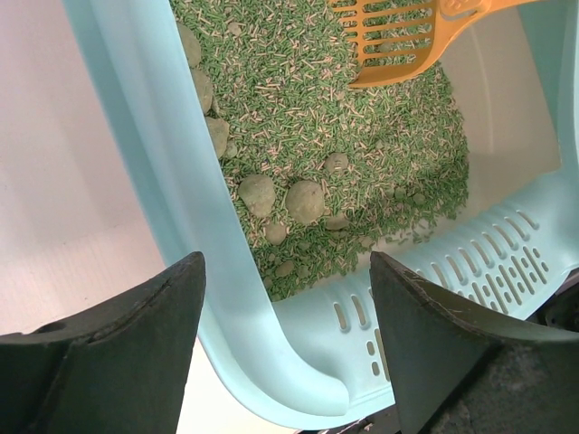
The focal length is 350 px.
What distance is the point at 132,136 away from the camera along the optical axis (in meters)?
0.177

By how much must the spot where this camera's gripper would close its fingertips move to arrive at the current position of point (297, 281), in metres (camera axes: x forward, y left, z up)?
(0.150, -0.006, -0.036)

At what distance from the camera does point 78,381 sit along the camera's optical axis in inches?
2.43

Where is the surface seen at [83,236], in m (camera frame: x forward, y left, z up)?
(0.257, 0.153, -0.014)

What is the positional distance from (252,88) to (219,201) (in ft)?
0.517

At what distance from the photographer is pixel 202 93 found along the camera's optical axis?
25.7 centimetres

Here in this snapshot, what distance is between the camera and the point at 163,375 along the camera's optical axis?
0.101 meters

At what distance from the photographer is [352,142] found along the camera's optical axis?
0.317 meters

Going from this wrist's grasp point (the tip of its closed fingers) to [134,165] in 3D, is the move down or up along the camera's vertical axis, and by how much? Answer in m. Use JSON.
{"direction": "up", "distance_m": 0.045}

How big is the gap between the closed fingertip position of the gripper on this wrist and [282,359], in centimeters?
6.4

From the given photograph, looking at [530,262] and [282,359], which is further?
[530,262]

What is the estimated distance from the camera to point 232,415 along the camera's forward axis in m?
0.283

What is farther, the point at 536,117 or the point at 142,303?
the point at 536,117

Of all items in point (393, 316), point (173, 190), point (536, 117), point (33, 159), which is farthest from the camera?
point (536, 117)

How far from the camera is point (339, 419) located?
20.1 cm

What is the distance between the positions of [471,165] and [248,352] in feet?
0.992

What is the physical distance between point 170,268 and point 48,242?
0.597ft

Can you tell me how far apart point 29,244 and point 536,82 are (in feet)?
1.329

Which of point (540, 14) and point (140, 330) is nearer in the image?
point (140, 330)

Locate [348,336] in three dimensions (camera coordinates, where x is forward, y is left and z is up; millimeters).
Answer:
(208, -33, -71)

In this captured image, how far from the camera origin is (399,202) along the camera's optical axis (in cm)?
33.5

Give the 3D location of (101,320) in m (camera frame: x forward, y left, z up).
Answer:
(0.080, 0.044, -0.024)

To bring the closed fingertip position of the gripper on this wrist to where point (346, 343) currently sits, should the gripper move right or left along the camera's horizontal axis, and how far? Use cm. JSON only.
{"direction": "right", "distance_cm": 3.4}

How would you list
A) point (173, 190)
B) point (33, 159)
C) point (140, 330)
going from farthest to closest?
point (33, 159)
point (173, 190)
point (140, 330)

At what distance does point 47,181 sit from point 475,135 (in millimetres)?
380

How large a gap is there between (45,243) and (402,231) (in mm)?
297

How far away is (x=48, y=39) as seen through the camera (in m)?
0.256
